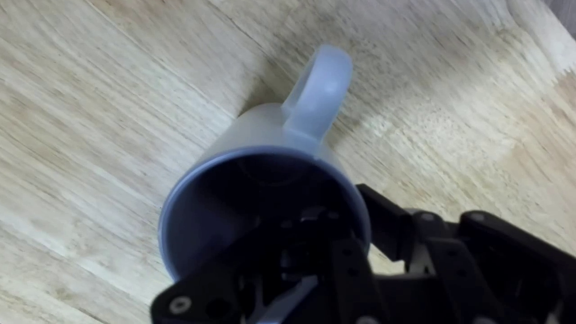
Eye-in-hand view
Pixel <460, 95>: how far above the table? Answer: Roughly 0.0 centimeters.
